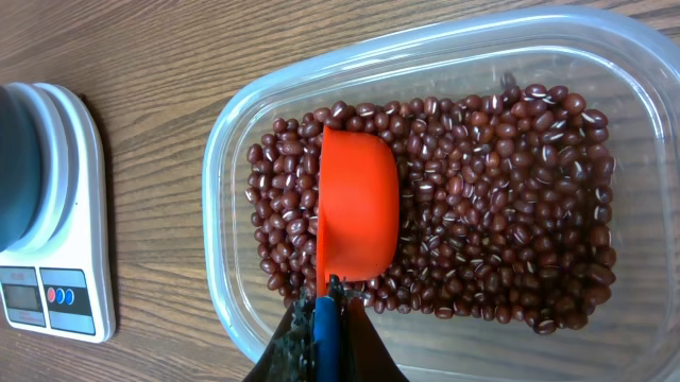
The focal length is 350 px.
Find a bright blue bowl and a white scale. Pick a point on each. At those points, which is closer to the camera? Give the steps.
Bright blue bowl: pixel (19, 148), depth ≈ 24.2 cm
White scale: pixel (55, 279), depth ≈ 28.9 cm
Compare the depths: 24.2 < 28.9
Answer: bright blue bowl
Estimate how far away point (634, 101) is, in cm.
13.9
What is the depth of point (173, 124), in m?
0.257
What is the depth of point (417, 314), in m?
0.179
